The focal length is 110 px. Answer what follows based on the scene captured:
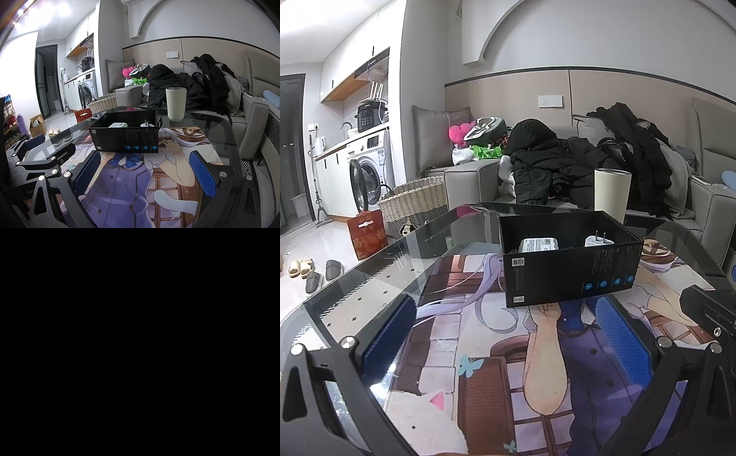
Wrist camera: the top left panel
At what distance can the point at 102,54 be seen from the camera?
1264mm

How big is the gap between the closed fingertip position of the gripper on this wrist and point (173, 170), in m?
0.11

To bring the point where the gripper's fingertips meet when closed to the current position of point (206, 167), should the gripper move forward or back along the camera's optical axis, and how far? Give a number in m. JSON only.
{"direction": "back", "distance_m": 0.058}

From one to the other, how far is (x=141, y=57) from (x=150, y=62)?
0.649 ft

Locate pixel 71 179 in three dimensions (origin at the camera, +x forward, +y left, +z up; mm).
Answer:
(56, 54, -42)

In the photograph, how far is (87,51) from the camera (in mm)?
1474

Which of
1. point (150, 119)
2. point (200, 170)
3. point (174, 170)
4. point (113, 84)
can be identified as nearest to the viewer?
point (200, 170)

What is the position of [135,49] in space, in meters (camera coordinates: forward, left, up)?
(1.466, 0.157, 1.181)

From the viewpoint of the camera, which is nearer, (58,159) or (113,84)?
(58,159)

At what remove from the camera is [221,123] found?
372 mm

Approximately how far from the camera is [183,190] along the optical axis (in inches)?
5.97

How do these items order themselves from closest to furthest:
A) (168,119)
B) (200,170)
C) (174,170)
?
(200,170)
(174,170)
(168,119)

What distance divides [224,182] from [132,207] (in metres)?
0.14

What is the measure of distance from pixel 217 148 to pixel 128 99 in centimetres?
82.0

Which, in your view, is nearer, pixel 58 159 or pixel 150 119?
pixel 58 159

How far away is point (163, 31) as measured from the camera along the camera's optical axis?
1.14 meters

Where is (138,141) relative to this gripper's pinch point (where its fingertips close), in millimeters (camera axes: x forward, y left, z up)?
(116, 16, -8)

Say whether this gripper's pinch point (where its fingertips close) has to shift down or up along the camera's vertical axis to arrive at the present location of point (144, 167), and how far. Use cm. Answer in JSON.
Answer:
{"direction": "down", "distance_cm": 6.1}

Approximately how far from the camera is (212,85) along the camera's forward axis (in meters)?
0.65

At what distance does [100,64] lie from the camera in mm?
1285

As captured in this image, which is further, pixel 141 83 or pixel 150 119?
pixel 141 83

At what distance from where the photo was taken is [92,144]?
11.99 inches

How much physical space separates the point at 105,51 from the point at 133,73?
0.62 meters

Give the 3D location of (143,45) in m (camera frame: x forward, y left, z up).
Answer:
(1.381, 0.032, 1.199)

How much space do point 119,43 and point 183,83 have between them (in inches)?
55.06

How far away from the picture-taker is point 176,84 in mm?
951
